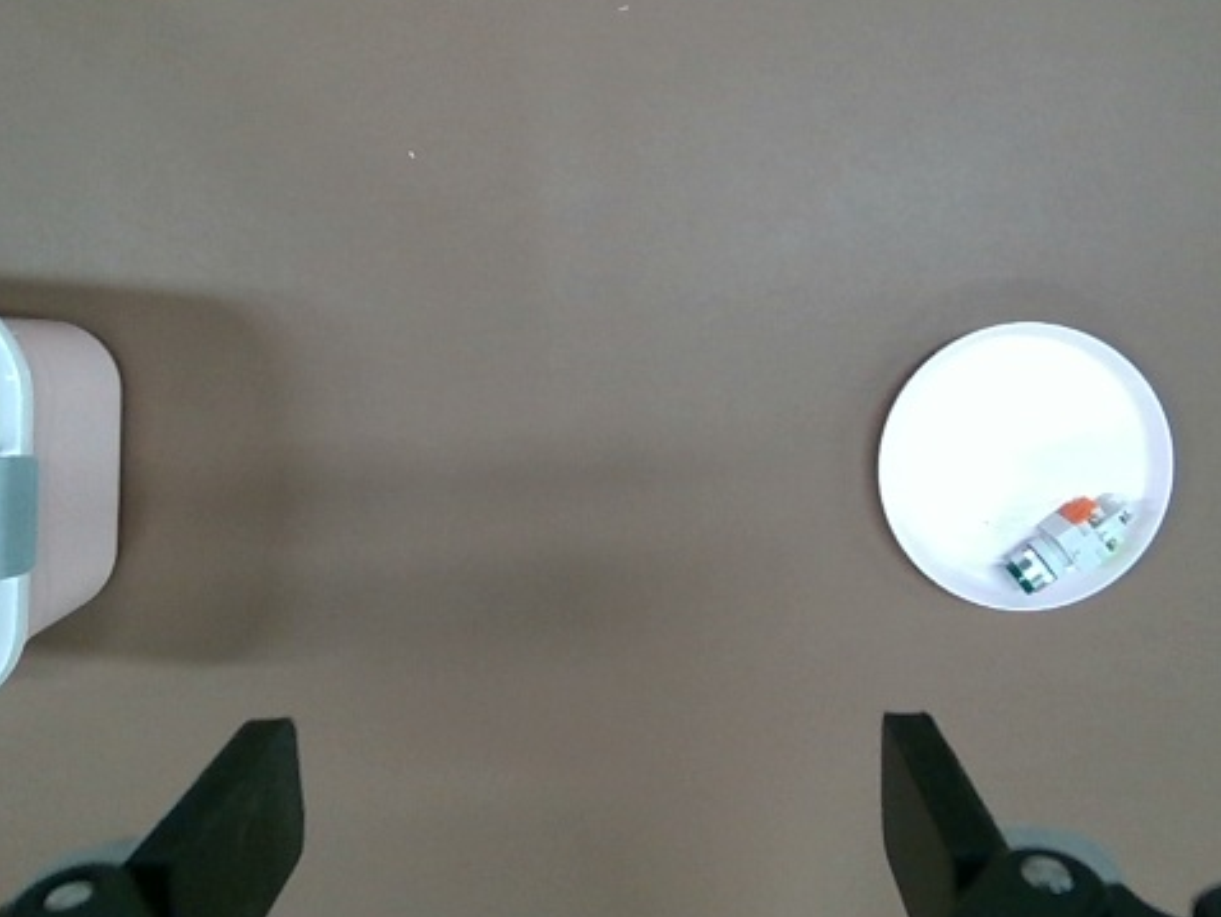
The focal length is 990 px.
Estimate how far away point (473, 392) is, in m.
0.66
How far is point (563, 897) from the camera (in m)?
0.67
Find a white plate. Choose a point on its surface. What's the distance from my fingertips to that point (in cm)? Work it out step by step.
Where the fingertips would meet: pixel (591, 734), depth ≈ 16.4 cm
White plate: pixel (1023, 420), depth ≈ 63.4 cm
Forward = object depth − fingertip depth = 63.4 − 16.4 = 47.0 cm
Right of the fingertips ≈ 24.6 cm
Down from the fingertips ≈ -3.0 cm
Total distance = √(forward² + right² + down²) = √(47.0² + 24.6² + (-3.0)²) = 53.1 cm
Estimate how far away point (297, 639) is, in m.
0.67
